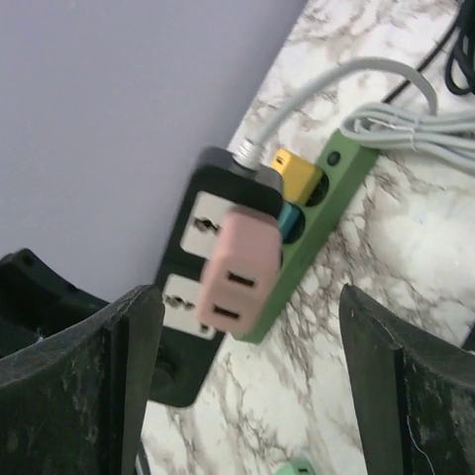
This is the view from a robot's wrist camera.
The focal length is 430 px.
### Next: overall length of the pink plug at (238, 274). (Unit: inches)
Maybe 2.1 inches.

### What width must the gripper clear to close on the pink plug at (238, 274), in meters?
My estimate is 0.028 meters.

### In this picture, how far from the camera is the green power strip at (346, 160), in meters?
Approximately 0.412 meters.

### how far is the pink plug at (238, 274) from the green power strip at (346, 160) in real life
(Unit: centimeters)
approx 27.3 centimeters

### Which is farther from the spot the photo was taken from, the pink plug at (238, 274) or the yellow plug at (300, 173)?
The yellow plug lies farther out.

